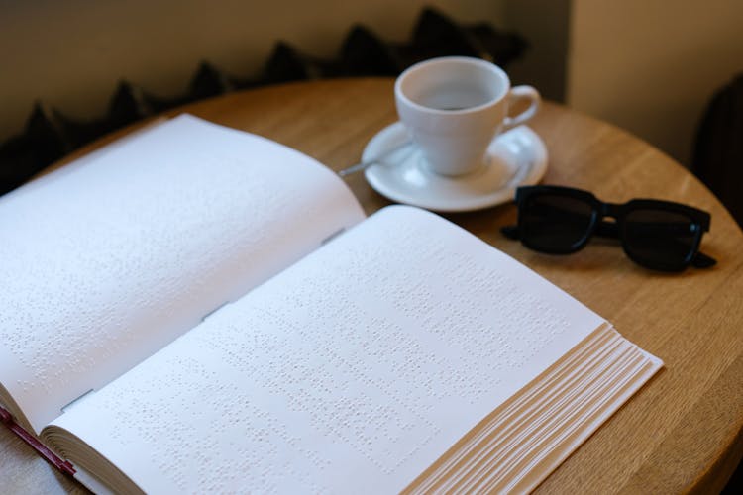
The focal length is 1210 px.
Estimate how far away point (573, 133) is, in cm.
101.6
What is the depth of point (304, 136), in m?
1.039
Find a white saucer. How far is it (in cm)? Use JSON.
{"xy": [463, 189], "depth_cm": 94.3}
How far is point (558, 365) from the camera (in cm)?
76.1
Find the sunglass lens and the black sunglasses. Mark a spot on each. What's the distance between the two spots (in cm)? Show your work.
Sunglass lens: at (555, 223), depth: about 90.0 cm
Black sunglasses: at (630, 226), depth: about 88.7 cm
Difference across the image: about 5.3 cm
Depth difference = 90.0 - 88.7 = 1.3 cm
Distance = sqrt(difference across the image^2 + depth difference^2) = sqrt(5.3^2 + 1.3^2) = 5.5 cm
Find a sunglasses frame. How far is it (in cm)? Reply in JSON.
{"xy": [617, 225], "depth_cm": 88.9}
